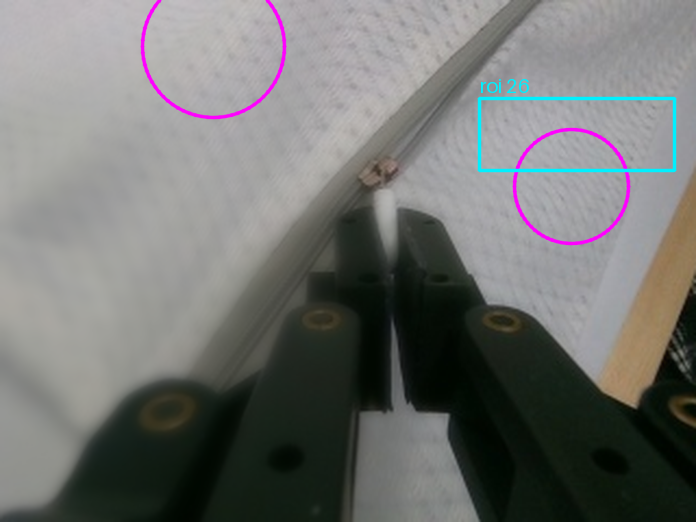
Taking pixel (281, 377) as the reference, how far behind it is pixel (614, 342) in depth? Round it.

4 inches.

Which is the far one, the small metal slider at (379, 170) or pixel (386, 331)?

The small metal slider at (379, 170).

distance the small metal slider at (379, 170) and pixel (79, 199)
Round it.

3 inches.

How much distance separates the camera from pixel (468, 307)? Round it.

3 inches.

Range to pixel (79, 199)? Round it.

5 inches.

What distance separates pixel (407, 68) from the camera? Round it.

7 inches.

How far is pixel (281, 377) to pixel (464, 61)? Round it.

7 inches.

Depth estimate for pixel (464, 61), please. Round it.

7 inches.

